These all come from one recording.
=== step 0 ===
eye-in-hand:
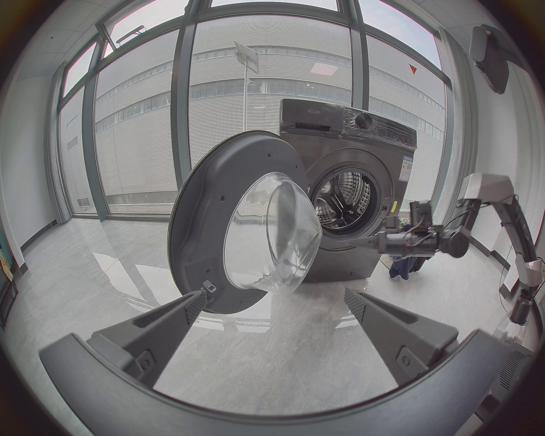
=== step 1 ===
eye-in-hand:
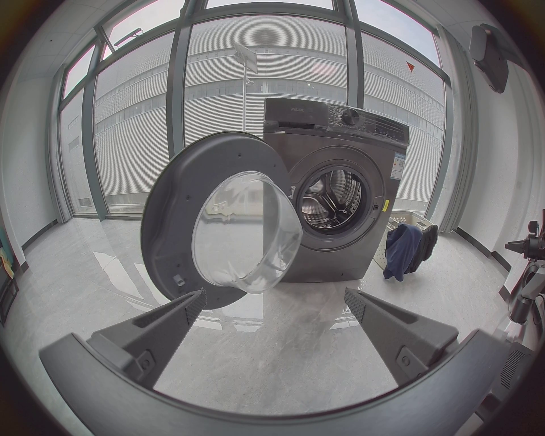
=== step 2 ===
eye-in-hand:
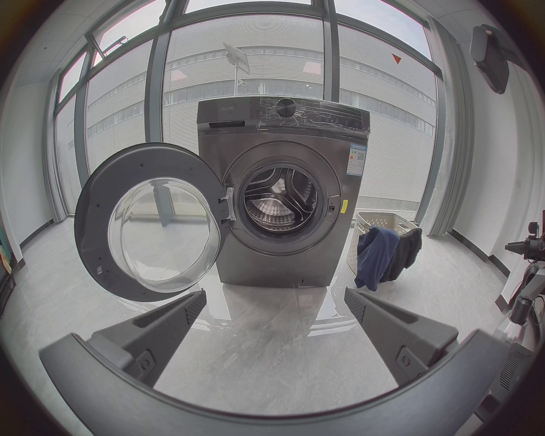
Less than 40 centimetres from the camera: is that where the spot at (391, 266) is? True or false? false
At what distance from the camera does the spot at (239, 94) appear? 93.1 centimetres
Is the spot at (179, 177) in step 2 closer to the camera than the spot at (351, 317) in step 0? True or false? true
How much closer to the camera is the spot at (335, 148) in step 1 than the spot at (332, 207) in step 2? 7.2 centimetres
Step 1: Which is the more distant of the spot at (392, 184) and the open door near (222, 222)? the spot at (392, 184)
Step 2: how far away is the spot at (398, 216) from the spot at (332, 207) 69.4 centimetres
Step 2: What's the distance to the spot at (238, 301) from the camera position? 65.6 centimetres
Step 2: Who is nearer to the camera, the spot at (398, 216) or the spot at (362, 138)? the spot at (362, 138)
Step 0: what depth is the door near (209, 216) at 20.2 centimetres
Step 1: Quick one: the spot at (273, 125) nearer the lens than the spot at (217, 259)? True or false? false
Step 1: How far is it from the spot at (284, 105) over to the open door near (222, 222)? 41.9 centimetres
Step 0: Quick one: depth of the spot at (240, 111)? 101.3 centimetres
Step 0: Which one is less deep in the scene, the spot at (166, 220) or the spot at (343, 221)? the spot at (343, 221)
